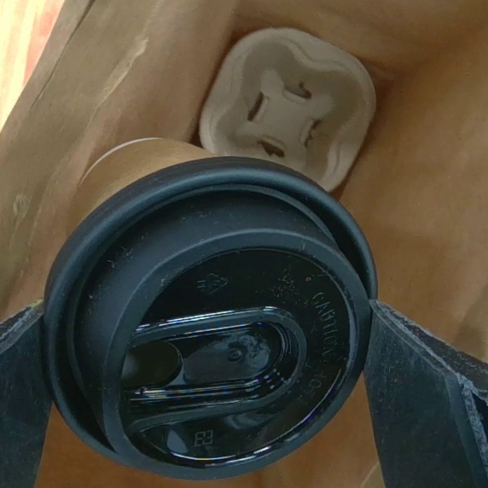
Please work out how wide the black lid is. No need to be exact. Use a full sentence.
The width across the black lid works out to 76 millimeters.

